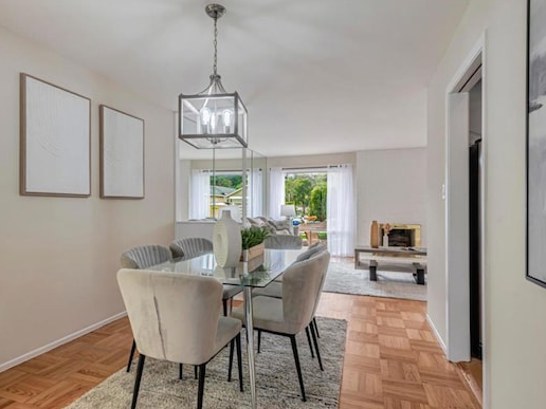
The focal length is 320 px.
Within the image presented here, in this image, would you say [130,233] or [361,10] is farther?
[130,233]

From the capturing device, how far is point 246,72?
9.77 feet

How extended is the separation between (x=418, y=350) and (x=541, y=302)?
67.5 inches

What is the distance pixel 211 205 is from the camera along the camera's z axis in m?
8.62

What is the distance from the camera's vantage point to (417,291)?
4.45 m

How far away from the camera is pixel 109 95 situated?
3.10 meters

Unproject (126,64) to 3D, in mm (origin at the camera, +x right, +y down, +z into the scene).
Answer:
(-1291, -1226, 2776)

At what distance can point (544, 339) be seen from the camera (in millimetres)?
1112

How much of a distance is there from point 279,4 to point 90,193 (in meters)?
2.23

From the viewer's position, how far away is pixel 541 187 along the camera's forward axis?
1.08m

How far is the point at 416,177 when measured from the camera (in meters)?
7.18

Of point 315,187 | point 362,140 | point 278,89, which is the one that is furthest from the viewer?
point 315,187

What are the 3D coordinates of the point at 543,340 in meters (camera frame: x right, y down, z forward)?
(0.91, 0.46, 1.12)

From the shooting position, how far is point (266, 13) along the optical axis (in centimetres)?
205

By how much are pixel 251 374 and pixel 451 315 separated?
1574mm

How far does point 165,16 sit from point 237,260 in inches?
65.5

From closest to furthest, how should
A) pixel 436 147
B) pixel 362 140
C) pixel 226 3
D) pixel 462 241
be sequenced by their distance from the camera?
1. pixel 226 3
2. pixel 462 241
3. pixel 436 147
4. pixel 362 140

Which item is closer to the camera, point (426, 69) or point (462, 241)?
point (462, 241)

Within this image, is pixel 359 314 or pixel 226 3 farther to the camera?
pixel 359 314

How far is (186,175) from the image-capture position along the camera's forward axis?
347 inches

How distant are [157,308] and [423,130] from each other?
5.31 m

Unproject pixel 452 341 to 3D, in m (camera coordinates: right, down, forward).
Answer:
(1.30, 1.01, 2.39)

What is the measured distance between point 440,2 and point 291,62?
3.84 feet
